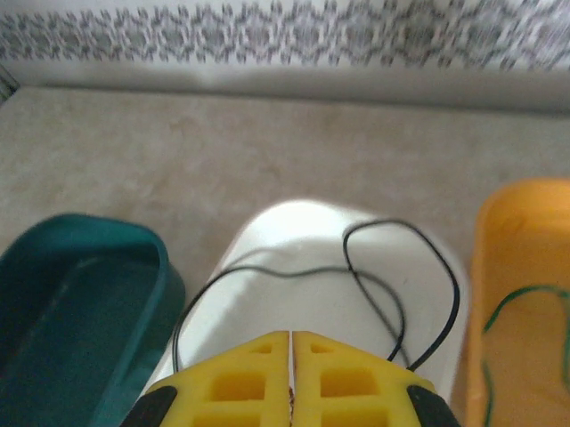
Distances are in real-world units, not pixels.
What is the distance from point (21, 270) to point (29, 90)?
0.43 meters

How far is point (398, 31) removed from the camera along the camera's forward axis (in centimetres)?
35.6

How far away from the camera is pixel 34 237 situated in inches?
12.27

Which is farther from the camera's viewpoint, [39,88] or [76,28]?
[39,88]

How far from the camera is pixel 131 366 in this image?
0.23 m

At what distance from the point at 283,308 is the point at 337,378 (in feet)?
0.74

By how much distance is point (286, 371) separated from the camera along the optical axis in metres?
0.07

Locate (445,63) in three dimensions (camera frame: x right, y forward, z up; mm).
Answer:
(170, 367, 163)

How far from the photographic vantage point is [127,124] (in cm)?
47.9

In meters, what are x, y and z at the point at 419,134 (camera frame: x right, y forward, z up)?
(0.142, 0.371, 0.088)

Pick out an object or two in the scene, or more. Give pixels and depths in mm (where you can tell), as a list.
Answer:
- black cable [400,294]
- green cable [508,299]
- white tray [302,223]: 289 mm
- orange tray [508,223]: 268 mm

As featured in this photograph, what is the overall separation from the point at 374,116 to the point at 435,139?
7.3cm

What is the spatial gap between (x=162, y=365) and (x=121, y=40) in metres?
0.45

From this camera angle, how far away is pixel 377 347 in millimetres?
261

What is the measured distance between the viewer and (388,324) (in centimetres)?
26.7

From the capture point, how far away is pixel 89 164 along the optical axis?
450 millimetres

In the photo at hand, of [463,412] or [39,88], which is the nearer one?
[463,412]

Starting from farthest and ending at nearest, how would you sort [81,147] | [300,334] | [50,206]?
[81,147]
[50,206]
[300,334]
